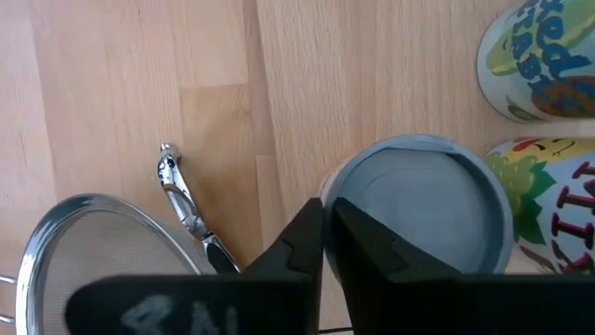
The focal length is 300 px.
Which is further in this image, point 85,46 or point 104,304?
point 85,46

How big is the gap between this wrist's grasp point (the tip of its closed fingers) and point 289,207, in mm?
51

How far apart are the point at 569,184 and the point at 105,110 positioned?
0.243 metres

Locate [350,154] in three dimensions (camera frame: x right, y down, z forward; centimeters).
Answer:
(2.8, -0.6, 15.6)

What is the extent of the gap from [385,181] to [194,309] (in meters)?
0.093

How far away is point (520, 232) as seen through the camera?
0.407ft

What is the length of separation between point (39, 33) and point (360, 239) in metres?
0.244

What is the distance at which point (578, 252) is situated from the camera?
97 mm

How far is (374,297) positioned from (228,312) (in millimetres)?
43

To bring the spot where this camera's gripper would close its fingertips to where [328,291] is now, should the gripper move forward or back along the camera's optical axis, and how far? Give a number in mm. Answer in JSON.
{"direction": "forward", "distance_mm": 49}

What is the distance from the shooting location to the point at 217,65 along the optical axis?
0.197m

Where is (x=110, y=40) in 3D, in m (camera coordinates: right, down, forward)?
(-0.122, -0.083, 0.196)

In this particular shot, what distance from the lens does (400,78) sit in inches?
6.05

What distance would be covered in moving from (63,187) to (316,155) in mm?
174

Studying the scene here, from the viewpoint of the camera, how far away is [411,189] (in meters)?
0.114

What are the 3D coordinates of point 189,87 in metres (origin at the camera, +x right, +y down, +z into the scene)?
(-0.070, -0.053, 0.198)

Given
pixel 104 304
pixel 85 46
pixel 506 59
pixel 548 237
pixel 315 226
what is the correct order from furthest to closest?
pixel 85 46 > pixel 506 59 > pixel 548 237 > pixel 315 226 > pixel 104 304

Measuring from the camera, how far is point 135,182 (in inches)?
7.90

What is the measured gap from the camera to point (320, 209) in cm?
9.8

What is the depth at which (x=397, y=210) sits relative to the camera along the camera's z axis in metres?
0.114

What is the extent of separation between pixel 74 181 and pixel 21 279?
6.2 centimetres

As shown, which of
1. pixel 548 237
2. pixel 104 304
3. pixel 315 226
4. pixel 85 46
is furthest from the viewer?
pixel 85 46

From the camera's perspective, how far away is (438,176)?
114 millimetres

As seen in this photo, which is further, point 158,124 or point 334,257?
point 158,124

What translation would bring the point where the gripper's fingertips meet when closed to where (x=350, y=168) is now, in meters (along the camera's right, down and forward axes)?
(0.010, -0.018, 0.002)

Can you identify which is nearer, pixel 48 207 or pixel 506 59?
pixel 506 59

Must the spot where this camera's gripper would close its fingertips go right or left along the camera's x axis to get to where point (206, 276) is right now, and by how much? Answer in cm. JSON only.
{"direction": "left", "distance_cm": 2.1}
